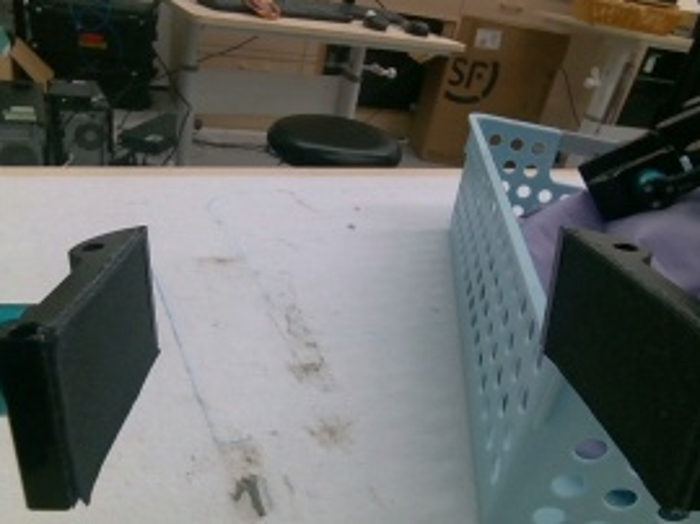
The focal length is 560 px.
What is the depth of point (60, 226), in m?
0.333
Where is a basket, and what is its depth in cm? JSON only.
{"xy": [605, 9], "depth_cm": 206.6}
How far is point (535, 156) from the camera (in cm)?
39.0
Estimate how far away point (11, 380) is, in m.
0.065
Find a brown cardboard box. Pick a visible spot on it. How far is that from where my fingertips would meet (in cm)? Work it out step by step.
Where the fingertips would meet: pixel (348, 293), depth ≈ 11.4 cm
Brown cardboard box: pixel (493, 81), depth ≈ 258.9 cm
Forward = object depth − fingertip depth = 258.9 − 11.4 = 247.5 cm
Right of the fingertips ≈ 88.1 cm
Down from the fingertips ≈ -81.3 cm
Total distance = √(forward² + right² + down²) = √(247.5² + 88.1² + (-81.3)²) = 275.0 cm
